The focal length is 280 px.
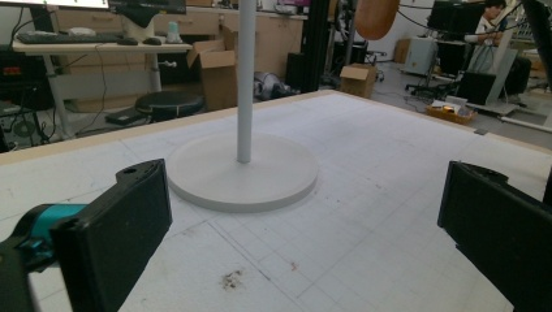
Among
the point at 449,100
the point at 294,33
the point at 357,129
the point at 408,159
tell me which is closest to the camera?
the point at 408,159

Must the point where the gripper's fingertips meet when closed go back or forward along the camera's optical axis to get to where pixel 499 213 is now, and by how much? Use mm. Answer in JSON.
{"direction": "back", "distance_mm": 49}

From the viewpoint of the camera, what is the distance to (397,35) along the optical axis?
4401 millimetres

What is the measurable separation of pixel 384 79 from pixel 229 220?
14.621ft

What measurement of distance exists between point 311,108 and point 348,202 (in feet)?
1.275

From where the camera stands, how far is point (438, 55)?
11.857 ft

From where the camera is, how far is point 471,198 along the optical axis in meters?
0.071

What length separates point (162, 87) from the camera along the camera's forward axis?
2314 mm

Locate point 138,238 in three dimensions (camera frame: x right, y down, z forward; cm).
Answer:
(-3.4, 2.1, 7.0)

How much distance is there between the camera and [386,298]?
23.0 cm

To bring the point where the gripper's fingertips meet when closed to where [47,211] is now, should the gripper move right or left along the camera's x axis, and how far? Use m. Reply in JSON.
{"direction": "left", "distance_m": 0.062}

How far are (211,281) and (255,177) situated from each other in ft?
0.509

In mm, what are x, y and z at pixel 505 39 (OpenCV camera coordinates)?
(2552, -1297, 3119)

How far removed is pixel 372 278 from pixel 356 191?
0.139 m

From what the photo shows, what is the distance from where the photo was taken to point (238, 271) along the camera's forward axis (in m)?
0.244

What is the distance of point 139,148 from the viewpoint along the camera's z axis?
43.7 centimetres

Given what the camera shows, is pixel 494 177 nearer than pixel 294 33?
Yes

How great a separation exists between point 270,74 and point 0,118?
201.7cm

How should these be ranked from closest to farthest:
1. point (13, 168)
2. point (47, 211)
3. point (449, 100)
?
1. point (47, 211)
2. point (13, 168)
3. point (449, 100)

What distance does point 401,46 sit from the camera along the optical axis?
4428mm

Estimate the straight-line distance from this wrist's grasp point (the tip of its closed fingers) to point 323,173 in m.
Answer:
0.302

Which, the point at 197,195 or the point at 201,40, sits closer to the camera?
the point at 197,195

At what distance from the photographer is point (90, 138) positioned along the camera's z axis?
1.498ft

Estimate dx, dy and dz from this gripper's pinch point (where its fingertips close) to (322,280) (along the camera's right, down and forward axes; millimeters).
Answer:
(30, 99, 128)

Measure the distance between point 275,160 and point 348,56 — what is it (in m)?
3.422

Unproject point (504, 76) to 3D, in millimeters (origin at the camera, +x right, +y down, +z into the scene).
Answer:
(2657, -933, 3264)

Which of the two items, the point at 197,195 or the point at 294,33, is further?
the point at 294,33
